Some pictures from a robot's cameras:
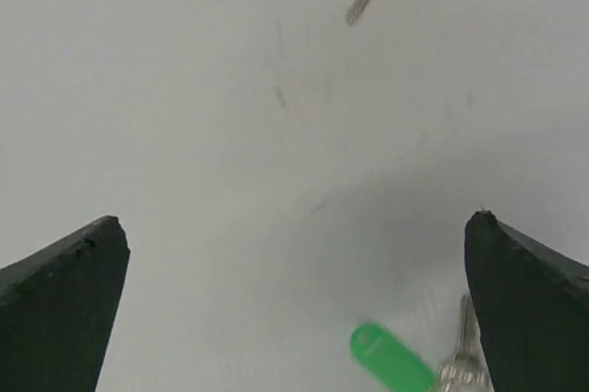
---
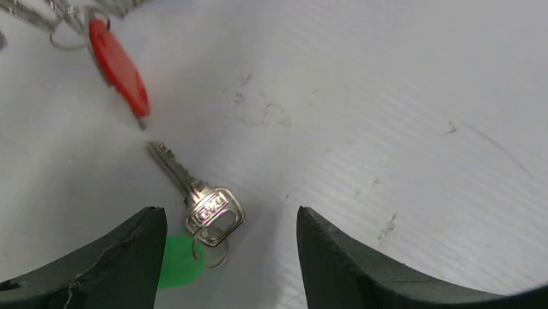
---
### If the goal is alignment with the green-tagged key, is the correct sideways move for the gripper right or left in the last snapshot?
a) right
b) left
b

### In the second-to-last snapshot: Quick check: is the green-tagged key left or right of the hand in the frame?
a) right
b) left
a

